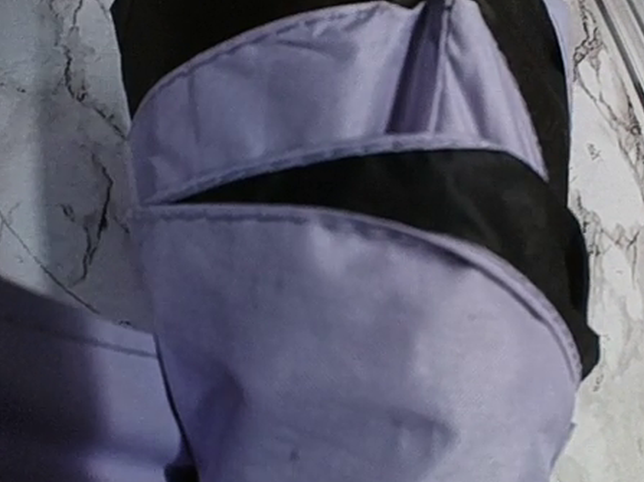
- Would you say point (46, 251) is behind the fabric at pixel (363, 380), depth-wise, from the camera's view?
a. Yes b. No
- a.
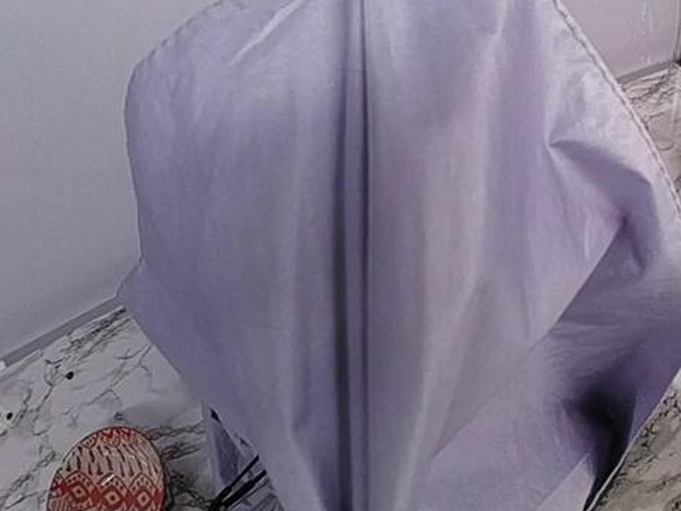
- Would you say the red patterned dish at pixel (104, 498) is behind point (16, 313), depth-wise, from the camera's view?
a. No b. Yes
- a.
